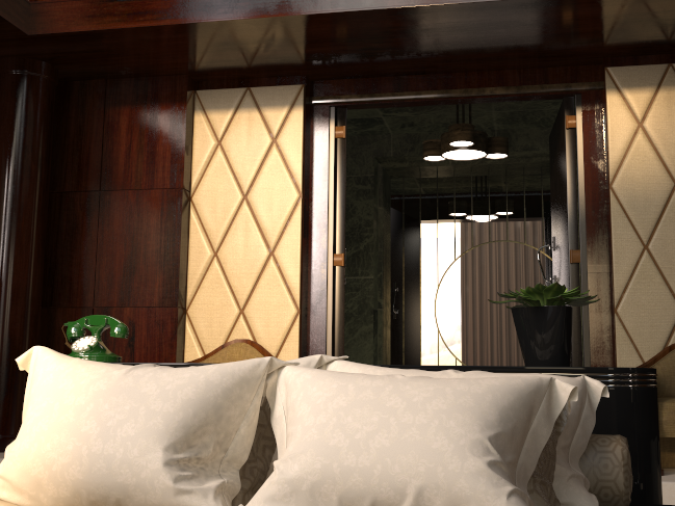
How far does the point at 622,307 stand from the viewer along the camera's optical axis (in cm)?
427

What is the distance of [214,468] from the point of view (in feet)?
5.30

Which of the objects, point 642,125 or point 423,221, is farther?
point 423,221

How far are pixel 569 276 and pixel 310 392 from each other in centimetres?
316

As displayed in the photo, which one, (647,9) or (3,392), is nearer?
(647,9)

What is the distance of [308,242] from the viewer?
4.76 m

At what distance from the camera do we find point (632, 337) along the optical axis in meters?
4.25

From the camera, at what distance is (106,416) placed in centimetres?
158

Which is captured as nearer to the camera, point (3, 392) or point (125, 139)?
point (3, 392)

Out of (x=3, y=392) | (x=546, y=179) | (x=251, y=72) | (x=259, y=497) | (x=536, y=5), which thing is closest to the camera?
(x=259, y=497)

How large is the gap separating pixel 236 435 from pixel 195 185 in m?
3.26

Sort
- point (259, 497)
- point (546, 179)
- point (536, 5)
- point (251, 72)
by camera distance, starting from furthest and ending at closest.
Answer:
point (546, 179), point (251, 72), point (536, 5), point (259, 497)

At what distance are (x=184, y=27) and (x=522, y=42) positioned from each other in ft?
5.14

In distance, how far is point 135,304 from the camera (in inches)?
183

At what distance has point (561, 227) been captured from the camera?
483 cm

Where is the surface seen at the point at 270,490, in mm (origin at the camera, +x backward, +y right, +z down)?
(-1468, -105, 376)

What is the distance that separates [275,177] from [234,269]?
20.3 inches

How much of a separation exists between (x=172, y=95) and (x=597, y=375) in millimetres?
3232

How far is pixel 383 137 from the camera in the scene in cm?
628

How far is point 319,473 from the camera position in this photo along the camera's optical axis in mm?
1453

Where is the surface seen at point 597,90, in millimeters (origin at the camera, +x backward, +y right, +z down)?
(-4570, 1289, -805)

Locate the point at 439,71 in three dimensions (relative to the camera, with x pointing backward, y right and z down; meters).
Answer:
(-4.70, 0.52, -0.93)

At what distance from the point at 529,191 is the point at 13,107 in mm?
3462
